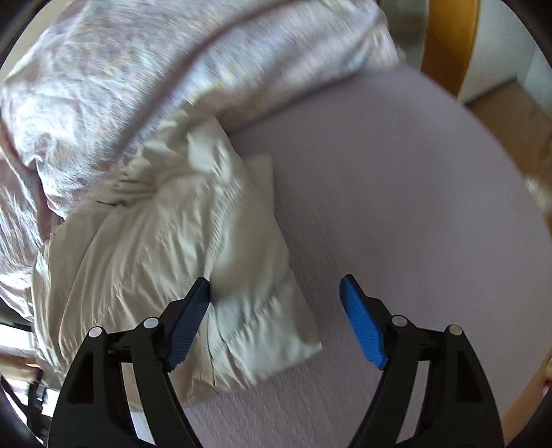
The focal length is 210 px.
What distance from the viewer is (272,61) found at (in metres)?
0.140

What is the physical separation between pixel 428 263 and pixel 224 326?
139 millimetres

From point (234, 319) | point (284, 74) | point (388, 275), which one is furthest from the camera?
point (284, 74)

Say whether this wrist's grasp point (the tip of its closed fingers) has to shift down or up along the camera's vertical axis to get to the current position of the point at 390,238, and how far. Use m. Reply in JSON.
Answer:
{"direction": "up", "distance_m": 0.027}

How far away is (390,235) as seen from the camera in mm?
132

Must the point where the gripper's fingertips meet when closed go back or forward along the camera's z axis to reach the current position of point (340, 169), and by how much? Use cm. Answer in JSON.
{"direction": "forward", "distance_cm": 2.7}

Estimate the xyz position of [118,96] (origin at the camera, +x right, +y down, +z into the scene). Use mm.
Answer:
(-137, -112, 122)

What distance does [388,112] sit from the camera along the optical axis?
16.2 cm

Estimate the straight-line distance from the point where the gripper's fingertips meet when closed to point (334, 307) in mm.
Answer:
42

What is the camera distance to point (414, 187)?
0.448ft

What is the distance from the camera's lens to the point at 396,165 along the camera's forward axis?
0.145m

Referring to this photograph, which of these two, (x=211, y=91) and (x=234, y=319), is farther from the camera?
(x=211, y=91)

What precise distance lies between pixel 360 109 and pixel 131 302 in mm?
267

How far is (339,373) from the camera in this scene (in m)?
0.111

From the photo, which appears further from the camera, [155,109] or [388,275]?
[155,109]

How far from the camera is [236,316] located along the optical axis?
104 mm

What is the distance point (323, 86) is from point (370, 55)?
67 millimetres

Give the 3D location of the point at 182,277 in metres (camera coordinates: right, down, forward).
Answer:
(-0.066, 0.038, 0.137)

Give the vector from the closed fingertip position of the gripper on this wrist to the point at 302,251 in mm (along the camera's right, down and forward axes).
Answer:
(18, -18, 15)

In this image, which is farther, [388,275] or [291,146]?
[291,146]

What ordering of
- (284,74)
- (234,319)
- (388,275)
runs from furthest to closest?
(284,74), (388,275), (234,319)

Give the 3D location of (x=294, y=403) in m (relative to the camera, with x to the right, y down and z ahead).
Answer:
(0.014, 0.128, 0.110)

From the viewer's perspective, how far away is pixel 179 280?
0.450 ft

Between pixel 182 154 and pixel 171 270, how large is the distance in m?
0.095

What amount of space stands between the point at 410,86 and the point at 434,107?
4.0cm

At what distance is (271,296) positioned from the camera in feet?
0.340

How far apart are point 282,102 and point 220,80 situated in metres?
0.062
